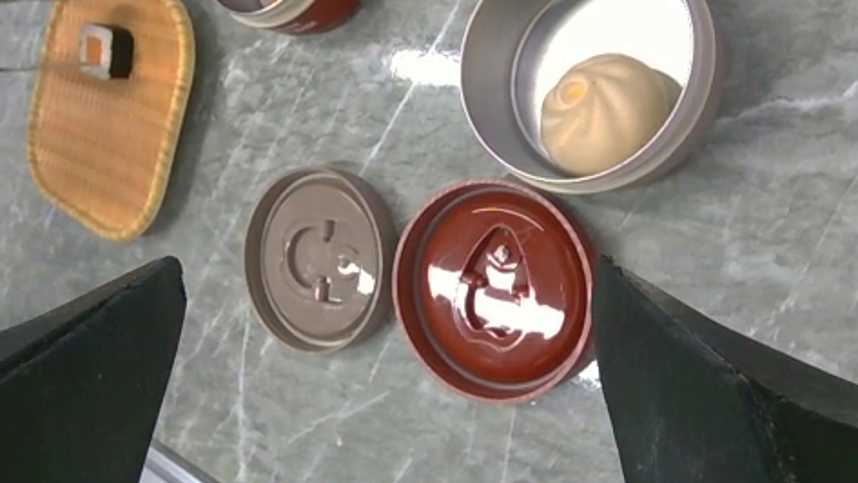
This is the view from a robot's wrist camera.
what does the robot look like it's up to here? probably handling round lids and tins
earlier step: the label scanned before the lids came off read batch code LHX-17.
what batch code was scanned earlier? the batch code was LHX-17.
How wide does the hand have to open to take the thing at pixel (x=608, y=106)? I'd estimate 5.8 cm.
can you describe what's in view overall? a gripper with two dark jaws is over a grey marbled surface, with a shiny dark red round lid and a smaller grey-brown one near the middle. a silvery round tin at the top right holds a beige bun-shaped item, and part of a red container shows at the top edge. on the left there's a woven tan mat with a small sushi-like piece on it.
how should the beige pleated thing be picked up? grip it gently around its sides, since it may be soft and could get squashed.
